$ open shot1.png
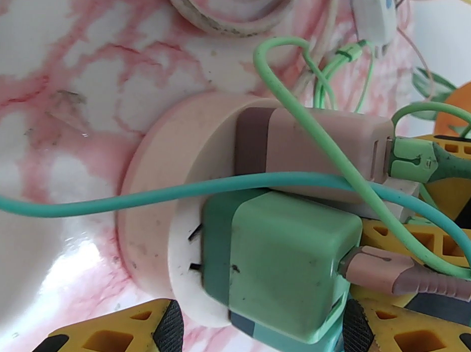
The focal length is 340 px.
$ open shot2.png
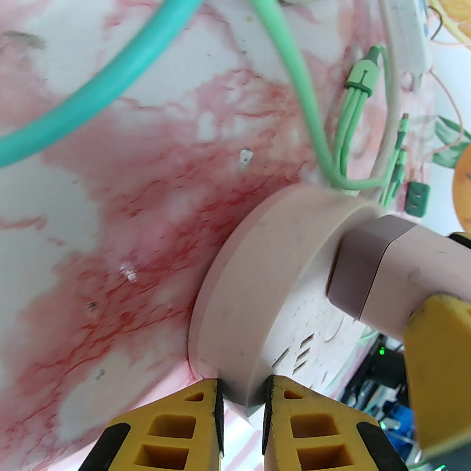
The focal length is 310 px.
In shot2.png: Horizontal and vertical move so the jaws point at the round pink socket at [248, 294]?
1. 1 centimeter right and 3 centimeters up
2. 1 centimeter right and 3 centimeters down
1. 1 centimeter right and 3 centimeters up
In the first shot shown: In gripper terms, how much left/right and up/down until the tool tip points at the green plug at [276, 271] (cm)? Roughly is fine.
1 centimeter right and 1 centimeter up
